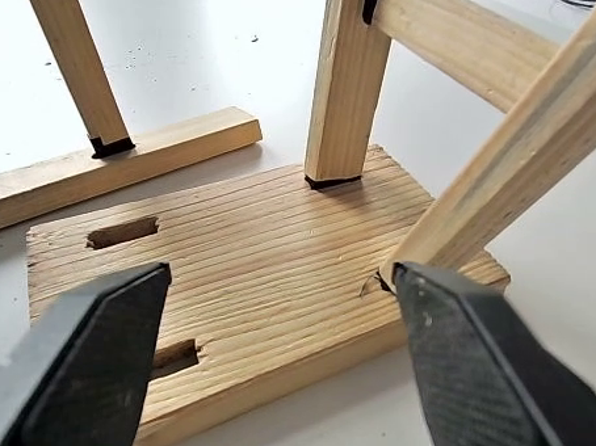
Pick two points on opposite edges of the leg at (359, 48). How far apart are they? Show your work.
True span ≈ 3.5 cm
Opposite edges: (322, 42), (387, 53)
Span in the image = √((387 − 322)² + (53 − 42)²) = 66 px
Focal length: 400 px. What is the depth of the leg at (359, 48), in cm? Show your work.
Depth = focal length × true span ÷ span in the image = 400 × 3.5 ÷ 66 = 21.2 cm
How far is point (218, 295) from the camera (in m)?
0.198
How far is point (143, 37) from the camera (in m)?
0.435
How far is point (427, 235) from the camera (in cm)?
17.0
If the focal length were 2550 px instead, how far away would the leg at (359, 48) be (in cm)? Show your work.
Depth = focal length × true span ÷ span in the image = 2550 × 3.5 ÷ 66 = 135.2 cm
